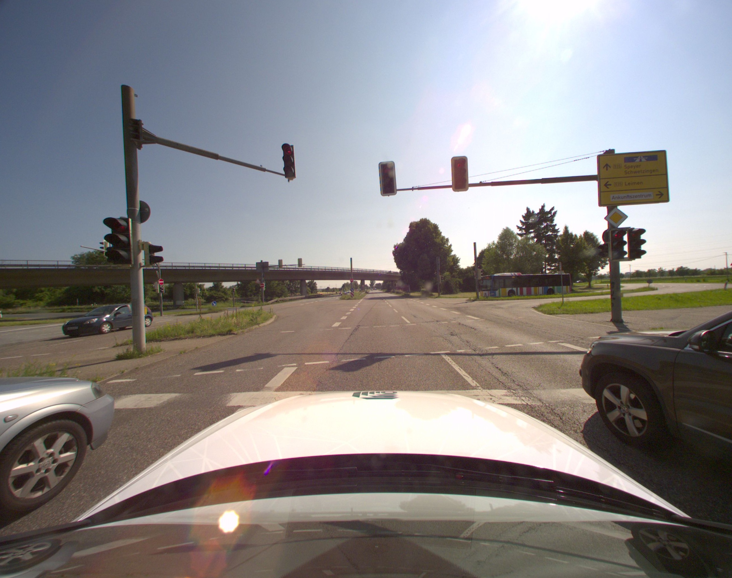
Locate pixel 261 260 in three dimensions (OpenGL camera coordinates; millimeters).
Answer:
(-16750, 4039, -41652)

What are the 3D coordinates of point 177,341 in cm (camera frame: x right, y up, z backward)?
(-627, -174, -887)

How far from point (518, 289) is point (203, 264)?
50.5 m

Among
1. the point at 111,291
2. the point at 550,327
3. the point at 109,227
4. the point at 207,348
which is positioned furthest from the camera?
the point at 111,291

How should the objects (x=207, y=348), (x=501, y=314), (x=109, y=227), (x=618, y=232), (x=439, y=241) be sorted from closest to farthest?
(x=109, y=227) → (x=207, y=348) → (x=618, y=232) → (x=501, y=314) → (x=439, y=241)

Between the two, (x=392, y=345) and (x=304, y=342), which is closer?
(x=392, y=345)

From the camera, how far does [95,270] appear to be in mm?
38615

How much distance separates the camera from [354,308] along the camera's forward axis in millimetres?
22681

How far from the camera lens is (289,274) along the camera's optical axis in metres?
67.2

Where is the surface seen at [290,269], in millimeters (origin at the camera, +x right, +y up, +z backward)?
(-18651, 3958, -63160)

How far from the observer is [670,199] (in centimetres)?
1047

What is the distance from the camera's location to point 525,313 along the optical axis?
49.1 ft

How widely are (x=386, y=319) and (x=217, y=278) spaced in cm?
5097

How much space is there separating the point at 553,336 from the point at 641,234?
19.8ft

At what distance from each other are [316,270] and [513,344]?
65.3 meters

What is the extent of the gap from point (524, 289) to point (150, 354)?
118 feet

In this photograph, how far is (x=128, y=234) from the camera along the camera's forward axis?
6581 mm

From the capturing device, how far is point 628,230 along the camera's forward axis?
10363mm

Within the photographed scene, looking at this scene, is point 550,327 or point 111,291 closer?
point 550,327

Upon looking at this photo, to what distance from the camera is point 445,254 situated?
5038 centimetres

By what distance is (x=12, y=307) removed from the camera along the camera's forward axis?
58787 millimetres

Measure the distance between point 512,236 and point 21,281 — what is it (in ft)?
232

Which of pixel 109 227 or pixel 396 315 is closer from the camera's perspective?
pixel 109 227
